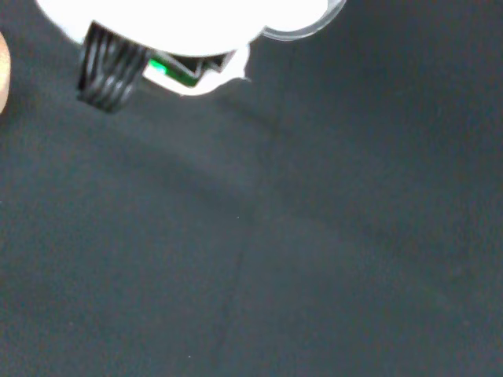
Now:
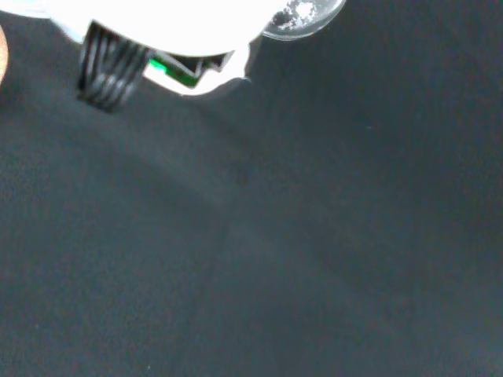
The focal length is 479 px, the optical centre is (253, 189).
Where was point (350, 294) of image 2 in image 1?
[399, 266]
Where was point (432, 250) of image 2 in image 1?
[486, 213]
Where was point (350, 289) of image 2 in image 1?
[397, 261]
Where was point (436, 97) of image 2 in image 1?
[470, 53]
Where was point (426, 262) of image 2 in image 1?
[481, 226]
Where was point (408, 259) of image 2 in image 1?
[459, 225]
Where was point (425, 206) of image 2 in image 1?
[472, 168]
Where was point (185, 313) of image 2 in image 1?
[221, 298]
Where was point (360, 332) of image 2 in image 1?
[414, 305]
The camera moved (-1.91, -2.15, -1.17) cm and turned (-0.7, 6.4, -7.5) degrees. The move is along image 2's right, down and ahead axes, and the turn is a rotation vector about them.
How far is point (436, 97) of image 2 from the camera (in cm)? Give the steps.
Same point in image 1: (470, 53)
Lens distortion: small
Corrected for the turn = (470, 53) rotated by (0.7, -6.4, 7.5) degrees = (424, 78)
Disparity in y = 78 − 97 = -19 px
Pixels from centre = 78 − 189 = -111 px
Depth = (focal length × move down − pixels from centre × move ahead) / disparity = (479 × (-2.15) − (-111) × (-1.17)) / (-19) = (-1029.85 − 129.87) / (-19) = -1159.72 / (-19) = 61.0 cm
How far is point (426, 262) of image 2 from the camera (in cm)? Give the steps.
Same point in image 1: (481, 226)
Lens distortion: small
Corrected for the turn = (481, 226) rotated by (0.7, -6.4, 7.5) degrees = (412, 243)
Disparity in y = 243 − 262 = -19 px
Pixels from centre = 243 − 189 = 54 px
Depth = (focal length × move down − pixels from centre × move ahead) / disparity = (479 × (-2.15) − 54 × (-1.17)) / (-19) = (-1029.85 − (-63.18)) / (-19) = -966.67 / (-19) = 50.9 cm
